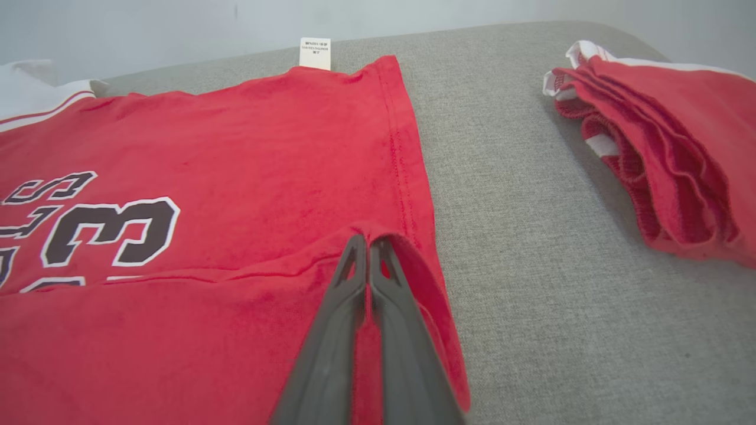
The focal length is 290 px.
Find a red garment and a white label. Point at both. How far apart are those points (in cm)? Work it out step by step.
Red garment: pixel (673, 110), depth ≈ 12.3 cm
White label: pixel (313, 46), depth ≈ 23.9 cm
Gap across the image ≈ 21.3 cm
Depth gap = 23.9 - 12.3 = 11.6 cm
Distance = sqrt(gap across the image^2 + depth gap^2) = sqrt(21.3^2 + 11.6^2) = 24.3 cm
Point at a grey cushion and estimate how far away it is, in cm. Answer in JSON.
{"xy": [607, 325], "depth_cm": 12.5}
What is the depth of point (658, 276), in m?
0.14
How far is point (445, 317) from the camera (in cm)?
12.6
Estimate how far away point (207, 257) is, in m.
0.15
